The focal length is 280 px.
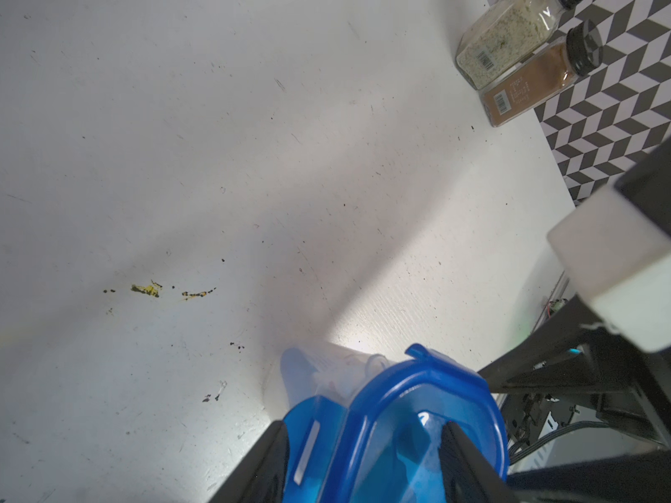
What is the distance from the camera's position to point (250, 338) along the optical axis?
20.9 cm

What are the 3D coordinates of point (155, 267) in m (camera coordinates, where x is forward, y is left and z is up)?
(0.190, 0.116, -0.011)

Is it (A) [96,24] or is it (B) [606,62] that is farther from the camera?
(B) [606,62]

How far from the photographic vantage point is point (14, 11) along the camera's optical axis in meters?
0.177

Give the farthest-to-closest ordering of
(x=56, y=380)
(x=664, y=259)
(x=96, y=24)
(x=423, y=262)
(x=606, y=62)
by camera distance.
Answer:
(x=606, y=62) > (x=423, y=262) > (x=96, y=24) > (x=56, y=380) > (x=664, y=259)

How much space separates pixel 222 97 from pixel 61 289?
154mm

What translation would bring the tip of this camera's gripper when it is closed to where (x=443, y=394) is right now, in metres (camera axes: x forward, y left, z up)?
(0.014, -0.036, 0.004)

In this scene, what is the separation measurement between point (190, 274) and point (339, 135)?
0.165 metres

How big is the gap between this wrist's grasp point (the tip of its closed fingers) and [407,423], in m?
0.022

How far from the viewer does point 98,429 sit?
0.169 metres

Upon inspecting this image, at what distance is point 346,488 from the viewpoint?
0.271ft

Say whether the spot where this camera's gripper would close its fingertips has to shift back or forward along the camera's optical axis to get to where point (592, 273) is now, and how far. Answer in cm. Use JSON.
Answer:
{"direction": "back", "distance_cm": 2.2}

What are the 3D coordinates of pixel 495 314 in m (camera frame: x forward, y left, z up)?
(0.329, -0.197, -0.072)

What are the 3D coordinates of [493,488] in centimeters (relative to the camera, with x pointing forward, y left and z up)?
(5.9, -3.6, -5.1)

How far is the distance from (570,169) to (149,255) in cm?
59.3

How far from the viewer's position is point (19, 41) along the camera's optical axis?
0.580 feet

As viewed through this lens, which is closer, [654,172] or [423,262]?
[654,172]

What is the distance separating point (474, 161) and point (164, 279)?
1.113ft

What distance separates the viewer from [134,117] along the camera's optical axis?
0.641ft

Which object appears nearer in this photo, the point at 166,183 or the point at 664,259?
the point at 664,259

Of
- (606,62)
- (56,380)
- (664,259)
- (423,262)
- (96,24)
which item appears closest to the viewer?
(664,259)

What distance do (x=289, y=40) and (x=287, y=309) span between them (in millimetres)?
209

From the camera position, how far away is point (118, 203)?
7.33 inches

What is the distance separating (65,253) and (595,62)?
0.451 meters

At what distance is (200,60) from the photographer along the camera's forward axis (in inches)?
8.50

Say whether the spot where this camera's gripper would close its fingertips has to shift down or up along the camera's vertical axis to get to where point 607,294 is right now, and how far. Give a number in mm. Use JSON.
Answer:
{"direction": "up", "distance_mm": 47}

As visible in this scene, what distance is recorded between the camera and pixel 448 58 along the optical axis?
33.5cm
